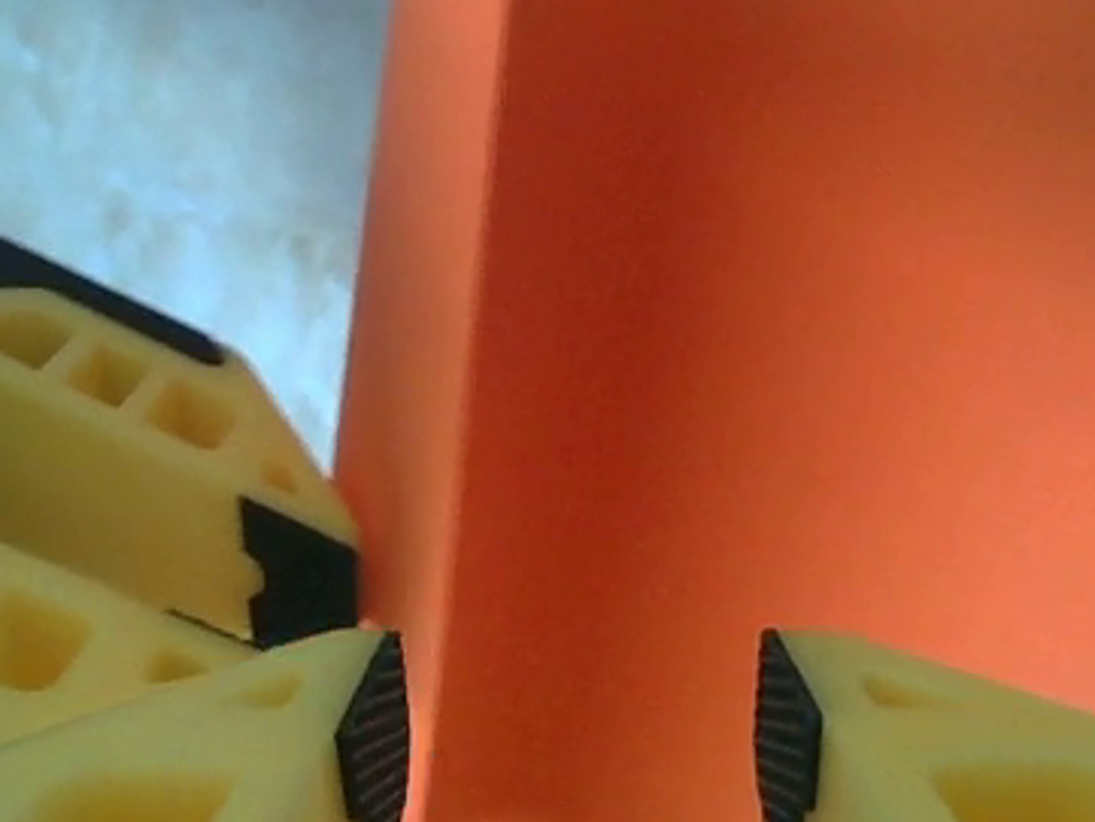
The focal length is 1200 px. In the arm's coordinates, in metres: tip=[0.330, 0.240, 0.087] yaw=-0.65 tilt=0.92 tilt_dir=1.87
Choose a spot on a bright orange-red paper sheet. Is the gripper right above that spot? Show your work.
Bright orange-red paper sheet: pixel (808, 247)
Going straight down, the gripper lands at: (1031, 541)
Offset right in the picture ≈ -0.031 m
Offset up in the picture ≈ 0.036 m
Picture right, in the arm's axes = (cos(yaw), sin(yaw)) = (cos(-0.65), sin(-0.65)) = (0.796, -0.605)
Picture up, in the arm's axes = (-sin(yaw), cos(yaw)) = (0.605, 0.796)
Move = offset right * picture right + offset up * picture up = -0.031 * (0.796, -0.605) + 0.036 * (0.605, 0.796) = (-0.003, 0.047) m
New position = tip + move = (0.330, 0.240) + (-0.003, 0.047) = (0.327, 0.287) m
Distance to move = sqrt((-0.003)^2 + 0.047^2) = 0.047 m
Lined up (within 0.02 m)? 0.047 >= 0.02, so no
